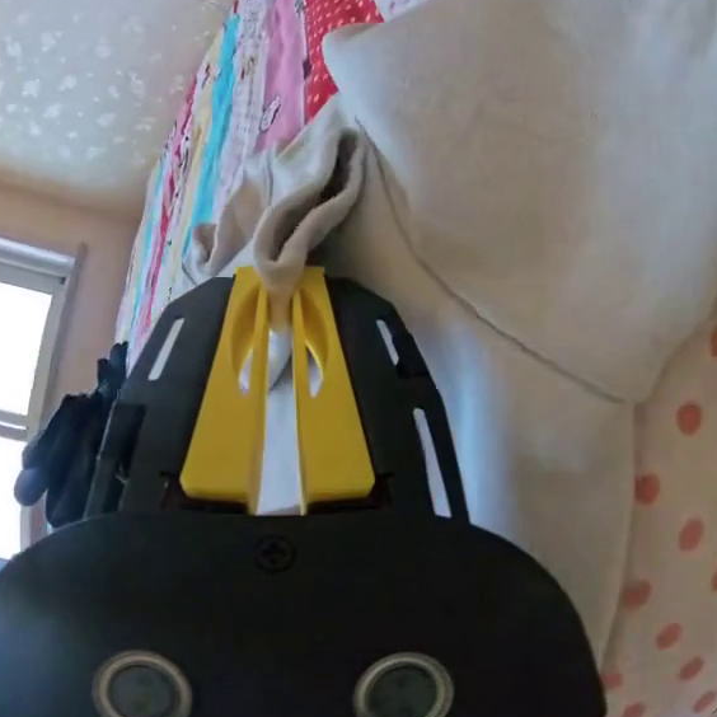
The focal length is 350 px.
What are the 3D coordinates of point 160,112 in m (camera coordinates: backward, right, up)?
(-0.888, -0.660, 0.840)

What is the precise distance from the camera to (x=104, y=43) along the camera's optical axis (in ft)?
1.876

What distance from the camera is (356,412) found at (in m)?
0.078

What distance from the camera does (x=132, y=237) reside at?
1.445 meters

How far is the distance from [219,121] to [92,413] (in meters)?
0.698

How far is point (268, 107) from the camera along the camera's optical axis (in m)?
0.322

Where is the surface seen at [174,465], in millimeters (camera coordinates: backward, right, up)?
(-62, -34, -22)

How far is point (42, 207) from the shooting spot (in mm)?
1134

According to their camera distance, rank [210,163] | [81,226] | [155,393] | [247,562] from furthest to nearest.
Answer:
[81,226]
[210,163]
[155,393]
[247,562]

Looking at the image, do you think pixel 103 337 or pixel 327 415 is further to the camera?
pixel 103 337

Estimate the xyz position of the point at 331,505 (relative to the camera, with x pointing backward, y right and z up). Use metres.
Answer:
(-0.067, -0.004, -0.028)

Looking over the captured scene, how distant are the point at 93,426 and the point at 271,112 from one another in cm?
74.2

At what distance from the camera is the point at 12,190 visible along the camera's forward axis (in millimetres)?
1014

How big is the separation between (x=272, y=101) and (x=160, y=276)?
1.335ft

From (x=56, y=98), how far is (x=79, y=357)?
1084 millimetres

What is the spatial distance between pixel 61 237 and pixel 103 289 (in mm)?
353

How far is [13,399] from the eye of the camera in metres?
1.146

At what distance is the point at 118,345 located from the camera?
874 mm

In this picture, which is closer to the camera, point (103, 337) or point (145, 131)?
point (145, 131)

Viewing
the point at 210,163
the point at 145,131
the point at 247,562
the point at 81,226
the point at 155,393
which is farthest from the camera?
the point at 81,226

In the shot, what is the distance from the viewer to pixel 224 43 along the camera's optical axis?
1.831 ft

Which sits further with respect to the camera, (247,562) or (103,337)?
(103,337)

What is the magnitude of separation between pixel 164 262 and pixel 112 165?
1.007 meters
